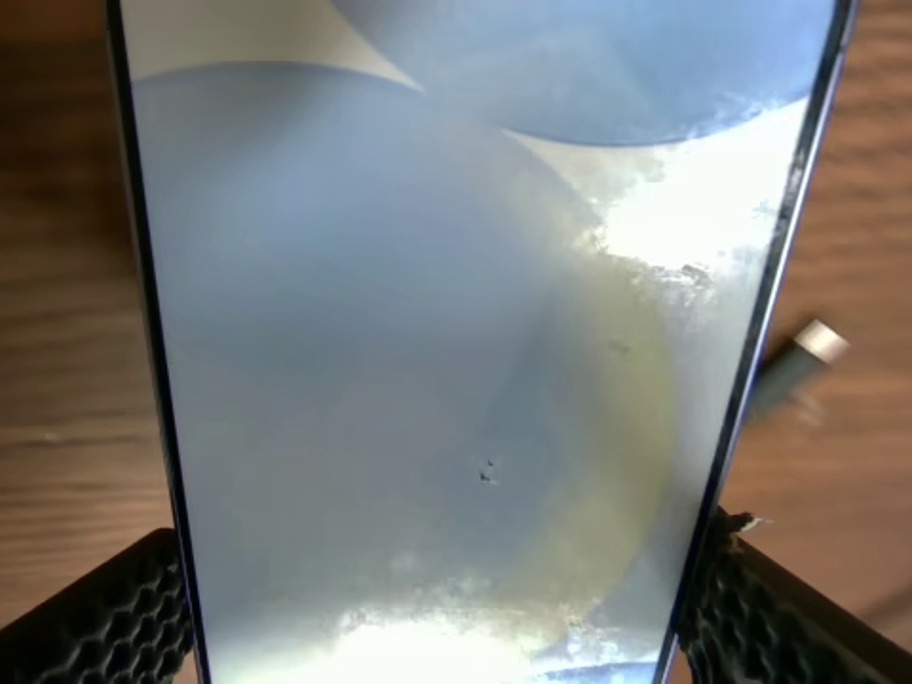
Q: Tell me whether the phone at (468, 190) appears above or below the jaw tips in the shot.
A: above
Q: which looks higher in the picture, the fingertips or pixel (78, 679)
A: the fingertips
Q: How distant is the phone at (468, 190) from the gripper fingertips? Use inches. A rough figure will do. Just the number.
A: 2
